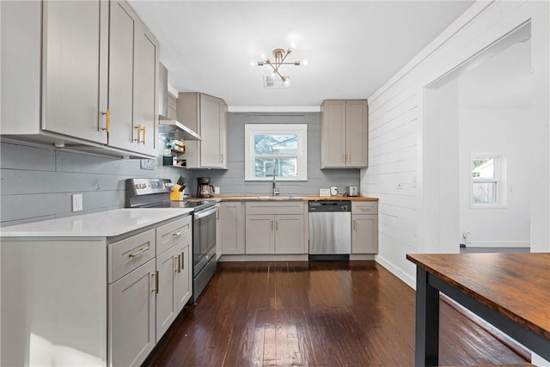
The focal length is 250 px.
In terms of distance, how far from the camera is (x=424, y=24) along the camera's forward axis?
7.02 ft

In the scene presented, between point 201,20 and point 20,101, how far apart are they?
1.49m

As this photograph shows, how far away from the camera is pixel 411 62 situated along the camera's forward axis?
277cm

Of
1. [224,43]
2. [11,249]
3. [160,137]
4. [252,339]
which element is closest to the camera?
[11,249]

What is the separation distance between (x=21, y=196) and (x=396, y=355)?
2.48m

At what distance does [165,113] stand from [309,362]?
7.91 ft

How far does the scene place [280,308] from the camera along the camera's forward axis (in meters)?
2.33

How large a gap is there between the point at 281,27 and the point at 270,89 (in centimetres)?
142

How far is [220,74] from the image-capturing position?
310cm

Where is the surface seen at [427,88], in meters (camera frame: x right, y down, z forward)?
(1.57, -0.98, 2.57)

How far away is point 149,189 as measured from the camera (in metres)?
2.64

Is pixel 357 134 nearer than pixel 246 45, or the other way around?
pixel 246 45

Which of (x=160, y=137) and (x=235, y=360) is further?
(x=160, y=137)

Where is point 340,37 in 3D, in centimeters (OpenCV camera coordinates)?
(61, -135, 231)

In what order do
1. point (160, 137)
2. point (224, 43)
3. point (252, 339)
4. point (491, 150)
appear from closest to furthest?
point (252, 339)
point (224, 43)
point (160, 137)
point (491, 150)

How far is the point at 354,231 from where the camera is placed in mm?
3785

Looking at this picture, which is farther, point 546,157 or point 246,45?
point 246,45

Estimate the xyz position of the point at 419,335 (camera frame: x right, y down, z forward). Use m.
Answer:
(0.60, 0.63, 1.02)

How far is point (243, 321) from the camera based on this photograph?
2125 mm

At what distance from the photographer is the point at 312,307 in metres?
2.36

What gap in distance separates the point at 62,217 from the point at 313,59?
263 cm

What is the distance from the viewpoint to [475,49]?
6.33 feet

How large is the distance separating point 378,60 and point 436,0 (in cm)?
93
